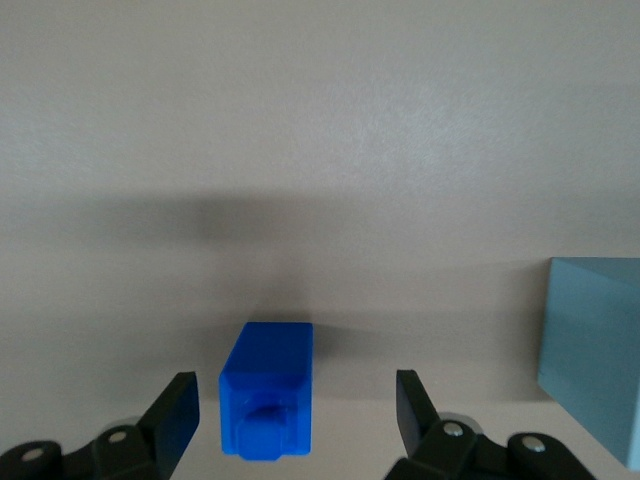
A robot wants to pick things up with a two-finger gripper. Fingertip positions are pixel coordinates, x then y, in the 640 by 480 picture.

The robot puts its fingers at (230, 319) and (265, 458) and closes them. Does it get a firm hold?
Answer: Yes

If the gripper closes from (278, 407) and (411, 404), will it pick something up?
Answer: No

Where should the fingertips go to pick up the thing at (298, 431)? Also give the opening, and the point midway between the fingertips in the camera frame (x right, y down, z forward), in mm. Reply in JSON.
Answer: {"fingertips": [[205, 396], [331, 396]], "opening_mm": 68, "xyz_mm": [-30, 84, 206]}

